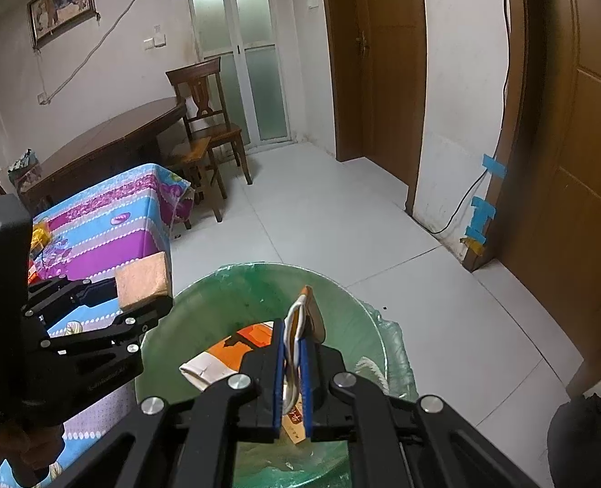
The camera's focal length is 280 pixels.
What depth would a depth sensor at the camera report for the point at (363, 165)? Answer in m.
2.00 m
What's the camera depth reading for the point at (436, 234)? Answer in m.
1.33 m
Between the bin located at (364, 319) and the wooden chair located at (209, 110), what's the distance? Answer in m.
2.14 m
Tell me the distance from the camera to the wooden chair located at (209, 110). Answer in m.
1.91 m
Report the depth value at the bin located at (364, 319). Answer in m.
0.25 m
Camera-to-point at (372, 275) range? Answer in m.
1.20 m
